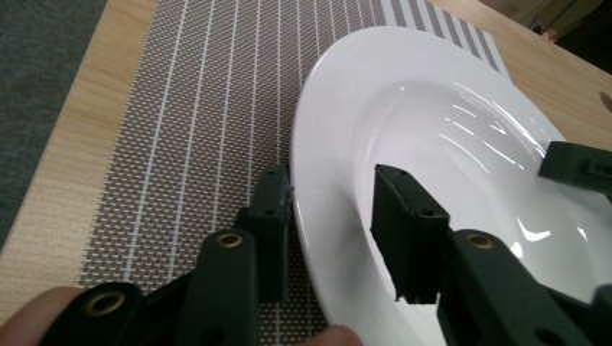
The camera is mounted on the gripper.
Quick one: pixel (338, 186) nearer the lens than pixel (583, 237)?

Yes.

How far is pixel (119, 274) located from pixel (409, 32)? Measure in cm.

Estimated: 17.9 centimeters.

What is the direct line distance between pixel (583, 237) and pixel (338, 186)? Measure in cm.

roughly 17.4 centimeters

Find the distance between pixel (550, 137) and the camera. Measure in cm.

The camera is 19.8 centimeters from pixel (550, 137).

